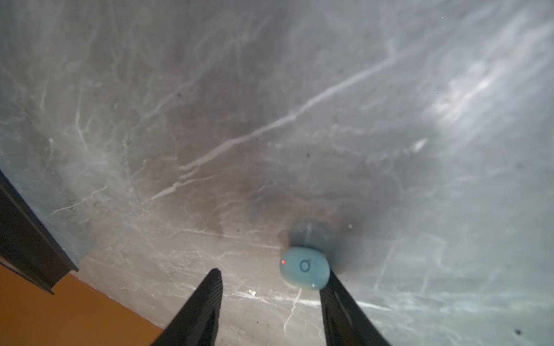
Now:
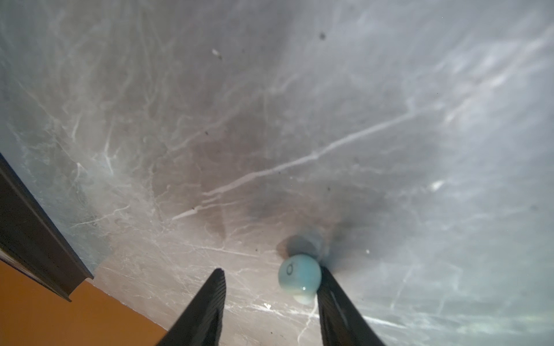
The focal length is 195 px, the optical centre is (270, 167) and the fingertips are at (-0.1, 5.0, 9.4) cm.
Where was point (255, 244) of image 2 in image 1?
[237, 224]
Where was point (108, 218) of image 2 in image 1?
[87, 202]
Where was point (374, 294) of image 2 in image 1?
[358, 274]
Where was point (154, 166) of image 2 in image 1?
[128, 137]
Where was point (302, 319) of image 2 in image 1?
[287, 305]
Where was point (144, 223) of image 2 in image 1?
[123, 206]
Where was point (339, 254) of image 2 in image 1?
[321, 230]
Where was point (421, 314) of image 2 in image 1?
[405, 294]
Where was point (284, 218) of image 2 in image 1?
[264, 192]
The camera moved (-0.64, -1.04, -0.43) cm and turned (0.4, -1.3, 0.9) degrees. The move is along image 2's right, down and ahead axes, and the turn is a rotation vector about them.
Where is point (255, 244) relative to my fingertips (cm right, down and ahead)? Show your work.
Same point in image 1: (237, 224)
Lens distortion: small
Without the rotation = (237, 224) rotated by (-0.4, 1.3, -0.9) degrees = (242, 226)
Disparity in y = 226 − 244 = -18 px
Pixels from centre = 226 − 167 = 59 px
Depth = (focal length × move down − pixels from centre × move ahead) / disparity = (195 × (-1.04) − 59 × (-0.43)) / (-18) = (-202.8 − (-25.37)) / (-18) = -177.43 / (-18) = 9.9 cm
Right of the camera ≈ -0.8 cm
Down from the camera ≈ 3.7 cm
Offset = (right, down, depth) − fingertips = (-0.8, 3.7, 9.9) − (-0.1, 5.0, 9.4) = (-0.7, -1.3, 0.5) cm
If I closed now, would that point be between the fingertips? maybe
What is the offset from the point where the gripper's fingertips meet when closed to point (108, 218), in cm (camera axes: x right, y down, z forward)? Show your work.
Same point in image 1: (87, 202)
Lens distortion: small, but non-square pixels can throw off triangulation
Depth by eye ≈ 15.4 cm
Right of the camera ≈ -12.8 cm
Down from the camera ≈ 3.8 cm
Offset = (right, down, depth) − fingertips = (-12.8, 3.8, 15.4) − (-0.1, 5.0, 9.4) = (-12.7, -1.2, 6.0) cm
If I closed now, would that point be between the fingertips? no
